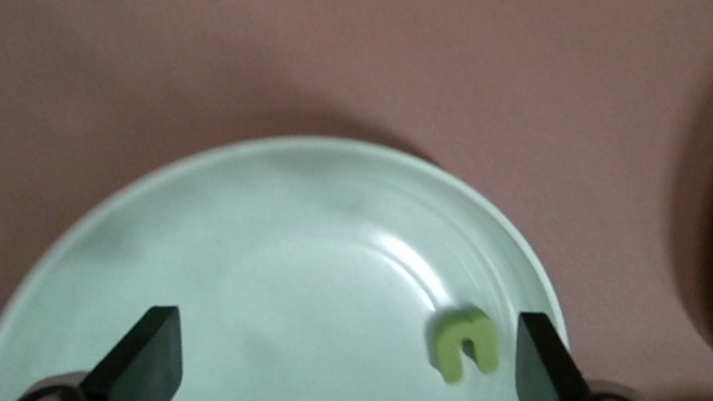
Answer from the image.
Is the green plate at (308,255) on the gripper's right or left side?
It's left for the green plate at (308,255).
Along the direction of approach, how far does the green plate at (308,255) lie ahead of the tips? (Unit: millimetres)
Around 41 mm forward.
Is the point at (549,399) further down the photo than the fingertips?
Yes.
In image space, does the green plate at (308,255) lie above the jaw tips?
Yes.
